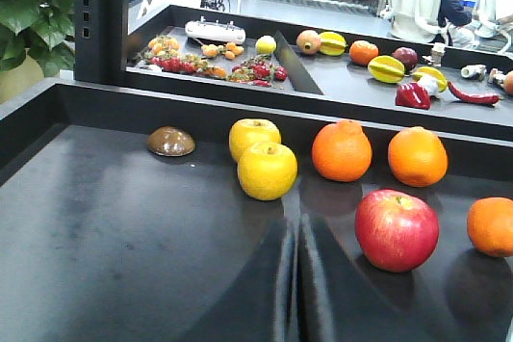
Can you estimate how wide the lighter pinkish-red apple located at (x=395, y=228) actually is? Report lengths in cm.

Approximately 9.7 centimetres

